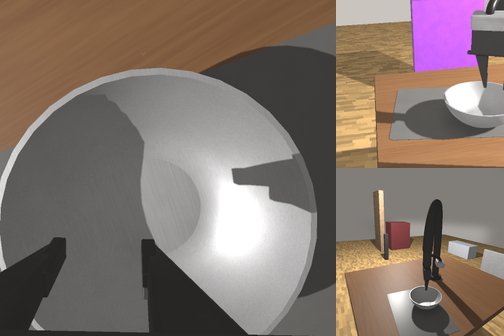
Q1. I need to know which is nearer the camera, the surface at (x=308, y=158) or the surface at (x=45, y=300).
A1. The surface at (x=45, y=300).

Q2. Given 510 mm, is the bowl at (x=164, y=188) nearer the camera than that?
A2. Yes.

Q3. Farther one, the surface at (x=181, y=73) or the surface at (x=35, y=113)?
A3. That would be the surface at (x=35, y=113).

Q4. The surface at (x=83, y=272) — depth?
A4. I'd estimate 197 mm.

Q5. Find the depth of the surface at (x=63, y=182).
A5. Roughly 188 mm.

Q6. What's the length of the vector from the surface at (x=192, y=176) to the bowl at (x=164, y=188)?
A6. Straight line: 20 mm.

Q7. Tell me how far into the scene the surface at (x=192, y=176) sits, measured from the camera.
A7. The surface at (x=192, y=176) sits about 208 mm away.

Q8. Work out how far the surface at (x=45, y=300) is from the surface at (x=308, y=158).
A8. Around 184 mm.

